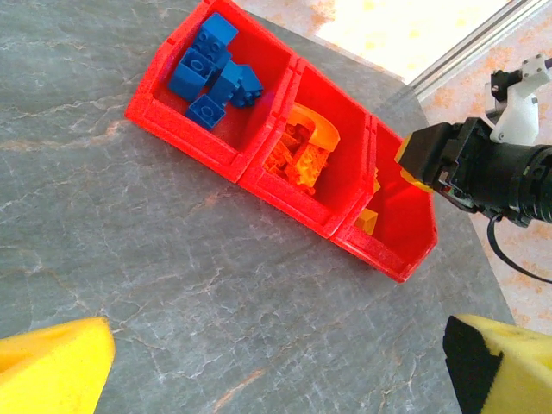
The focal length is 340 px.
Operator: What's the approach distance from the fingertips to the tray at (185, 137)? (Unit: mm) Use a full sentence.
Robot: Ignoring sideways offset, the tray at (185, 137) is ahead of the fingertips along the gripper's pointing direction by 242 mm.
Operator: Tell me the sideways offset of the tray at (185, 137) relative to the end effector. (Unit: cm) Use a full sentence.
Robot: The side-to-side move that centers the gripper on the tray at (185, 137) is 8.5 cm left.
